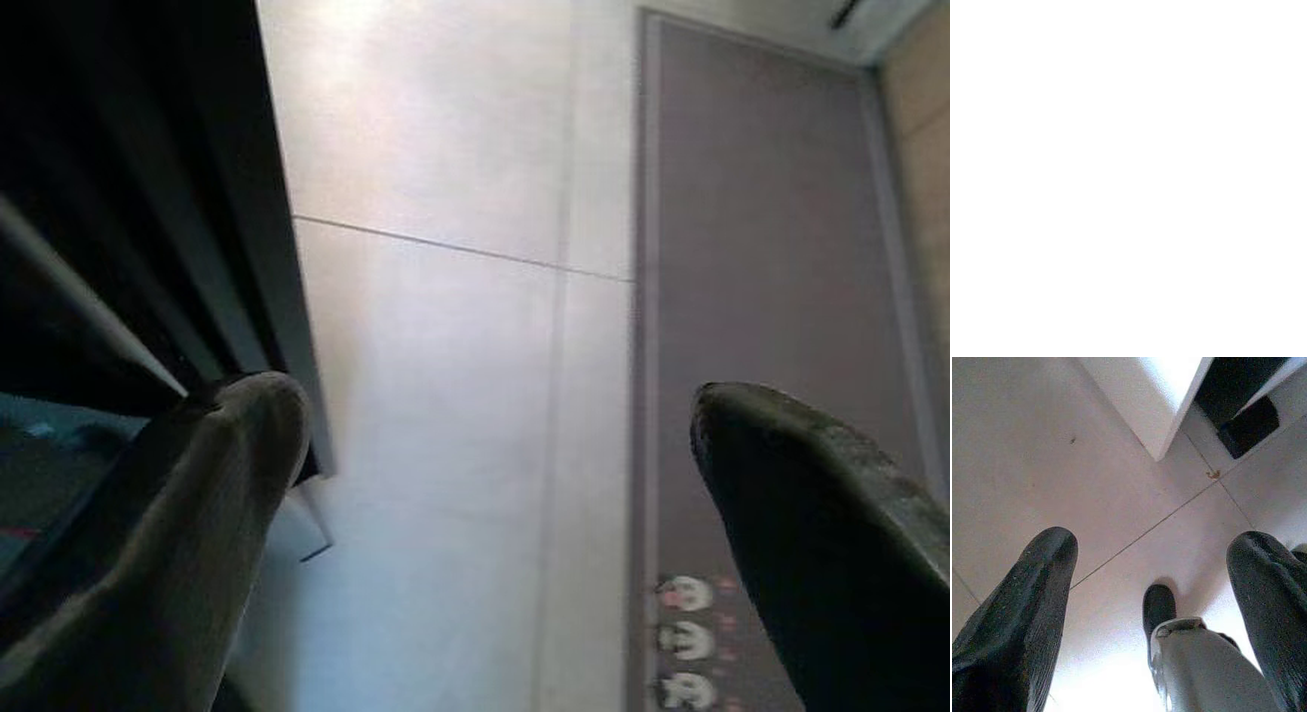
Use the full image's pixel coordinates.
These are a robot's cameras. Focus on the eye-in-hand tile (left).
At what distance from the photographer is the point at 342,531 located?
0.647 meters

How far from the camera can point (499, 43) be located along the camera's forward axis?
0.910m

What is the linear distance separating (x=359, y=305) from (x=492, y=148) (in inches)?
12.01

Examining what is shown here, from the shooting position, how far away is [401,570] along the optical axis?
0.645 m

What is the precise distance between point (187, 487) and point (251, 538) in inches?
0.87

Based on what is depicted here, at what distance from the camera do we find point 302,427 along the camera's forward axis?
0.335 ft

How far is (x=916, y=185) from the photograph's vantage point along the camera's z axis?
0.891 meters

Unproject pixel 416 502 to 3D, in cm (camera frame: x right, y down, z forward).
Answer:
(-6.4, 17.1, 67.2)

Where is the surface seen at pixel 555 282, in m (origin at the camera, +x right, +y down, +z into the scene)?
(0.107, -0.089, 0.801)

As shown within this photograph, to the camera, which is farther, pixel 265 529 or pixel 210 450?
pixel 265 529

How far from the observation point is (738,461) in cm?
8.6

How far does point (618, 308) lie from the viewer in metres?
0.800

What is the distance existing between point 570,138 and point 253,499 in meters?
0.873

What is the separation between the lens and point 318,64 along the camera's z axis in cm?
85.2

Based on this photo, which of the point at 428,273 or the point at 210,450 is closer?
the point at 210,450

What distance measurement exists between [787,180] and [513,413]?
1.841 ft

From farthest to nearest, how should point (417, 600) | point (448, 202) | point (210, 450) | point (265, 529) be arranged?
point (448, 202)
point (417, 600)
point (265, 529)
point (210, 450)
